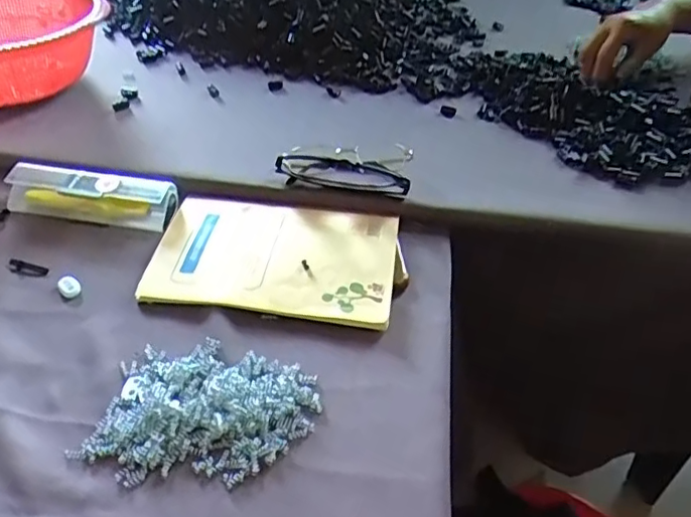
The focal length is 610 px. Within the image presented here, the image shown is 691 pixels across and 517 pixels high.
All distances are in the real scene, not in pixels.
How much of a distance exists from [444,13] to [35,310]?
2.546 ft

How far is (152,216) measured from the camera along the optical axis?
582mm

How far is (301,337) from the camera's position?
48.6 centimetres

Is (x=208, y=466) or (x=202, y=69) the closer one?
(x=208, y=466)

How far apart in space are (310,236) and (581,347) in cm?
31.6

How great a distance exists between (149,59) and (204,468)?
0.605 meters

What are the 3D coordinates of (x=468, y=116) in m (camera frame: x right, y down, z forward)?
(0.149, -0.172, 0.737)

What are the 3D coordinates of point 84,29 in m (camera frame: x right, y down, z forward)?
(-0.307, -0.269, 0.718)

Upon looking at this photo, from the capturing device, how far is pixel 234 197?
2.002 ft

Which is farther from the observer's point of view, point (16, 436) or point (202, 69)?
point (202, 69)

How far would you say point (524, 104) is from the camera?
2.389ft

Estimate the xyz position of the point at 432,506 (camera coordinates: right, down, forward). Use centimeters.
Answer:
(5.4, 15.5, 38.1)

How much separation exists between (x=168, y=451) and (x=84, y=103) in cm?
49.7

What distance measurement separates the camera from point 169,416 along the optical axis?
16.16 inches

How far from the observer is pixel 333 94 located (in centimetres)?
77.5

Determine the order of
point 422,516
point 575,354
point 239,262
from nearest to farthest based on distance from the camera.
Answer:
1. point 422,516
2. point 239,262
3. point 575,354

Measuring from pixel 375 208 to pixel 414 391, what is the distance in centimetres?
21.0

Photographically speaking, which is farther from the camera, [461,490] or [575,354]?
[461,490]

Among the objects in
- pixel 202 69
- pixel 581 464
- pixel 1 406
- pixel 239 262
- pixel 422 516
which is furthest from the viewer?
pixel 581 464

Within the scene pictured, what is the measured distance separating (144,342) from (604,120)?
1.835ft

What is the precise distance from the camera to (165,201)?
1.913 ft

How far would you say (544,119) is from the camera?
710 millimetres

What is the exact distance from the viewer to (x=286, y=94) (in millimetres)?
769
